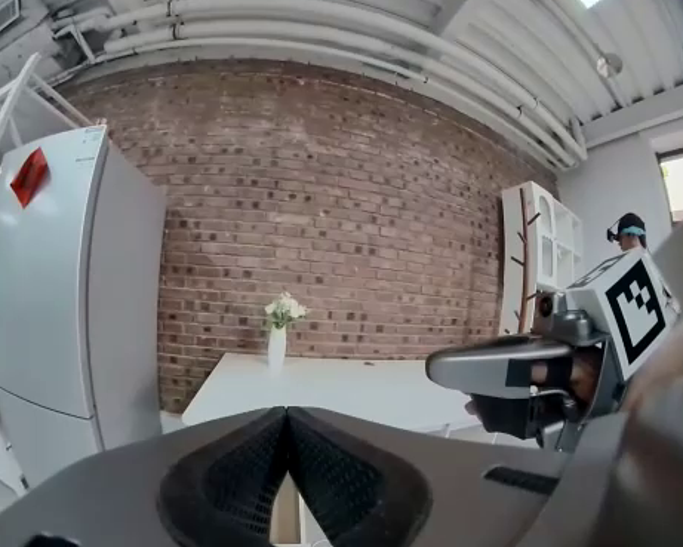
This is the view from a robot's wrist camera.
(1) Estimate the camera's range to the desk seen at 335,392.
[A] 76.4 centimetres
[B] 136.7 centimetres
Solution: [A]
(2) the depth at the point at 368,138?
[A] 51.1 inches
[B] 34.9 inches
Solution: [A]
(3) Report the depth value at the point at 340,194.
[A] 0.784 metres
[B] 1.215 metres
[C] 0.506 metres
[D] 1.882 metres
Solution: [B]
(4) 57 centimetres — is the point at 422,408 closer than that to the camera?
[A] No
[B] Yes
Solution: [A]
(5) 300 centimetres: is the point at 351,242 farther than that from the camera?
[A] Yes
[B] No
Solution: [B]
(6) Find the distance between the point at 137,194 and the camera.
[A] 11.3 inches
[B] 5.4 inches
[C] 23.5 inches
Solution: [C]
